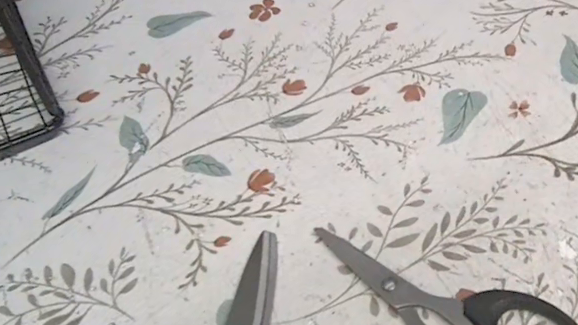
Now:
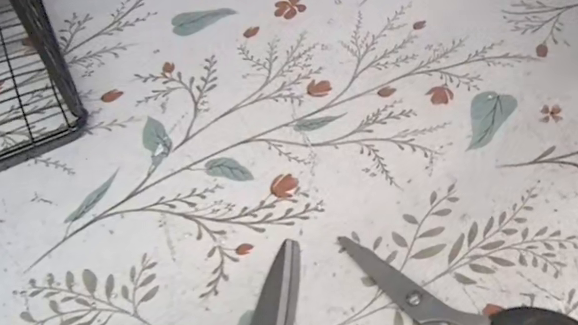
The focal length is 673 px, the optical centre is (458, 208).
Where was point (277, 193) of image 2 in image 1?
[254, 187]
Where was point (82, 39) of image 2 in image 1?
[57, 42]
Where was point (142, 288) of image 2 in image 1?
[121, 281]
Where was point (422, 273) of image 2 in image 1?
[397, 261]
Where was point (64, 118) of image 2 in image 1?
[40, 117]
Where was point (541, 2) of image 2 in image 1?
[509, 4]
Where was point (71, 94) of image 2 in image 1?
[47, 94]
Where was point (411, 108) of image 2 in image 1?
[385, 105]
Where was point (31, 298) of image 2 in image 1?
[9, 292]
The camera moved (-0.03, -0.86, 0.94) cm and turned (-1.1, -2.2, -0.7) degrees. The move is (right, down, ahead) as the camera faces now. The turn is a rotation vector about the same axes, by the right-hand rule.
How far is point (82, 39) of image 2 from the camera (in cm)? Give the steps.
Match in image 1: (57, 42)
Lens distortion: small, but non-square pixels can throw off triangulation
Depth by eye ~ 33.7 cm
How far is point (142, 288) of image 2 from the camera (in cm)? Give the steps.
Match in image 1: (121, 281)
Lens distortion: small
Without the rotation = (121, 281) rotated by (1.1, 2.2, 0.7) degrees = (153, 263)
Shift in y = 263 - 288 = -25 px
Pixels from centre = 263 - 208 = 55 px
Depth = (focal length * move down - pixels from centre * move ahead) / shift = (673 * (-0.86) - 55 * 0.94) / (-25) = (-578.78 - 51.7) / (-25) = -630.48 / (-25) = 25.2 cm
